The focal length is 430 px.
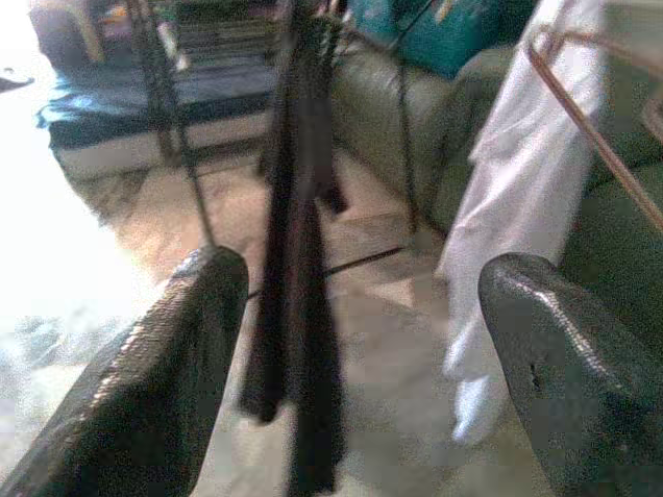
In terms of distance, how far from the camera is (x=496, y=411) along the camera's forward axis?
0.82m

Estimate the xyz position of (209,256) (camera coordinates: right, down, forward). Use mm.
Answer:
(-25, 2, 89)

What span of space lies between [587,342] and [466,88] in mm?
1060

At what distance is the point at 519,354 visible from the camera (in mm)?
82

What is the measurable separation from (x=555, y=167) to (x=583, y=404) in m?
0.54

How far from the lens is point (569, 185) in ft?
1.74

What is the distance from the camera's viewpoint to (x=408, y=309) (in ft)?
3.55

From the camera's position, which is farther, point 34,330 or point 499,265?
point 34,330

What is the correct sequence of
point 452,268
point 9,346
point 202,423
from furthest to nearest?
point 9,346
point 452,268
point 202,423

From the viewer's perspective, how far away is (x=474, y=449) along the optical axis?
0.85 metres

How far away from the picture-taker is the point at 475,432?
33.61 inches

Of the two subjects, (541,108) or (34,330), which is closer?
(541,108)

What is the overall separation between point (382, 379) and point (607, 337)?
0.92 metres

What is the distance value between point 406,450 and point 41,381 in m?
0.79

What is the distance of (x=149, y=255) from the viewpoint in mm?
1222

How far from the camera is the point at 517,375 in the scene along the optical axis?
0.273 ft

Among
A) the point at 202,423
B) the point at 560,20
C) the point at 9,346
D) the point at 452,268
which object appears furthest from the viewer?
the point at 9,346

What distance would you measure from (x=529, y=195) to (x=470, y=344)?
0.906 ft

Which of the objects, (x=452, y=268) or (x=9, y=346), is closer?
(x=452, y=268)

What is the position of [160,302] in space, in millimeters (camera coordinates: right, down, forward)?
(-29, 9, 73)

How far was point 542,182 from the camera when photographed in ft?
1.79

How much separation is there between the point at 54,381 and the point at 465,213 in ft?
3.01

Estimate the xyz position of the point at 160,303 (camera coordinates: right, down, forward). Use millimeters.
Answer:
(-29, 9, 72)
